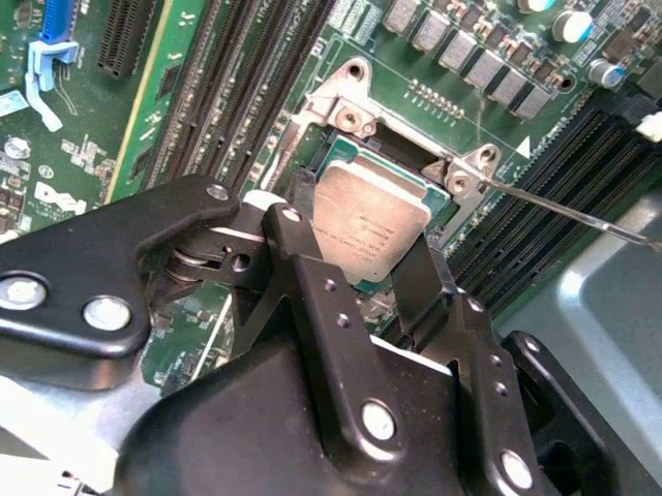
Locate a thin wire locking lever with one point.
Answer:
(564,210)

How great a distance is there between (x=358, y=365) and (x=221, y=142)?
10.2cm

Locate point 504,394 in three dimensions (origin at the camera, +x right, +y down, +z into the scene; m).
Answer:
(0.036, 0.031, 0.085)

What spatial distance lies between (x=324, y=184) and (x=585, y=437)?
98mm

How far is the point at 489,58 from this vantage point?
0.404 ft

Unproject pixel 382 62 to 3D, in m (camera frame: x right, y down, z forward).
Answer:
(0.017, -0.059, 0.130)

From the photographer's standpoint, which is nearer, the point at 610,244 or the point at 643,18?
the point at 643,18

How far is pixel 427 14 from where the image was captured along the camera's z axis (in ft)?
0.39

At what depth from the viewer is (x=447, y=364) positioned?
0.10 metres

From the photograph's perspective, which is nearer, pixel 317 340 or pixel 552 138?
pixel 317 340

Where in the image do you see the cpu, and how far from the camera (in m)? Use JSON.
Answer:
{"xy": [371, 221], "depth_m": 0.144}

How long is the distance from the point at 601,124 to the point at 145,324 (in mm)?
153

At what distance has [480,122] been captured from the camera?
14.1 centimetres

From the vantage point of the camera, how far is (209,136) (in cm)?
14.2

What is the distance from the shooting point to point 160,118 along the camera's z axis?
5.20 inches

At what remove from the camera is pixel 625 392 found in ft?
0.44

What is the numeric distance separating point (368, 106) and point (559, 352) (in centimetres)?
12.1

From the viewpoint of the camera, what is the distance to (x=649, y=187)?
15.6 centimetres

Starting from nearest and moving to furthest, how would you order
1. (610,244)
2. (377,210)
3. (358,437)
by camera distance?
(358,437)
(377,210)
(610,244)
